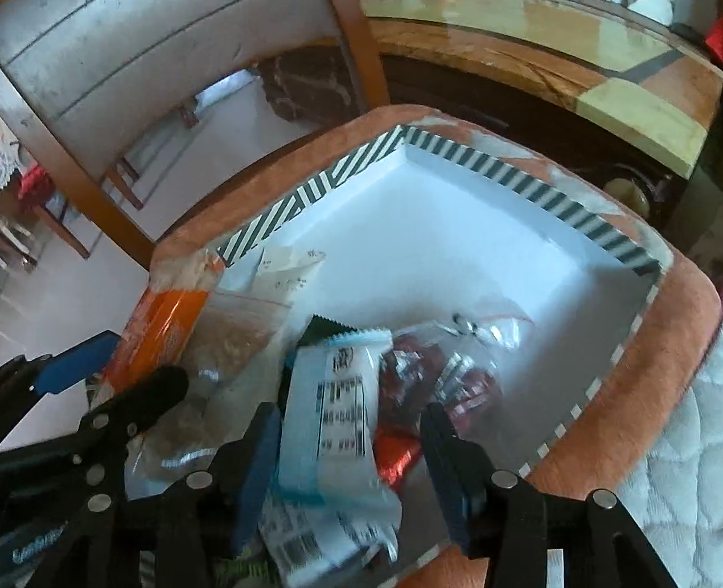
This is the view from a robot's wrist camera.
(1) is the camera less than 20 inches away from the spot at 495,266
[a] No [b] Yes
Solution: b
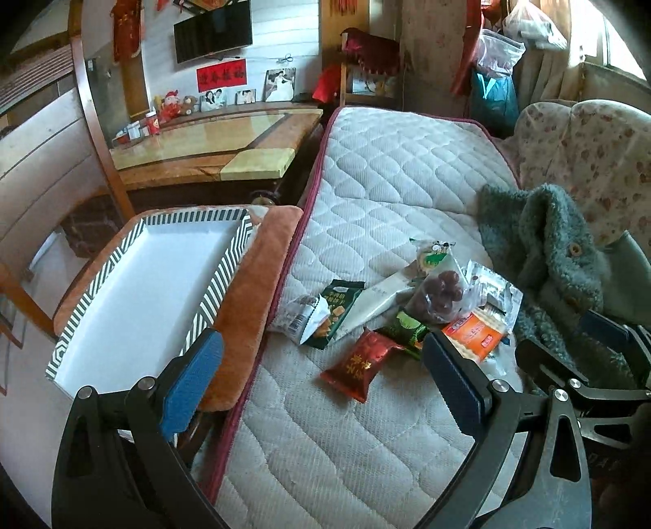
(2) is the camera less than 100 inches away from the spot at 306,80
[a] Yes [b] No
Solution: a
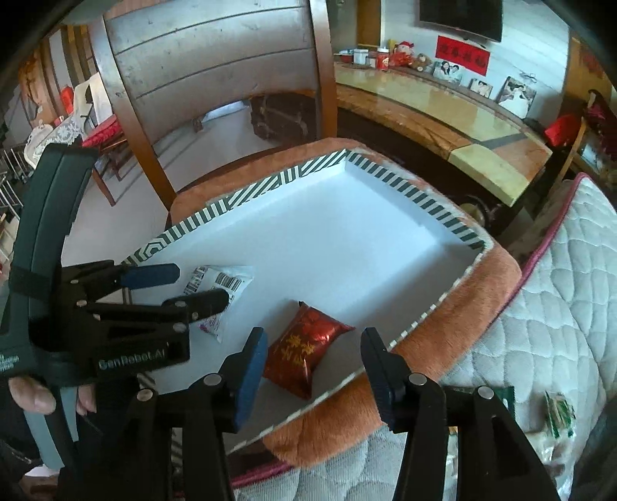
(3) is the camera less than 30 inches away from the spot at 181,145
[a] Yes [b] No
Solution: b
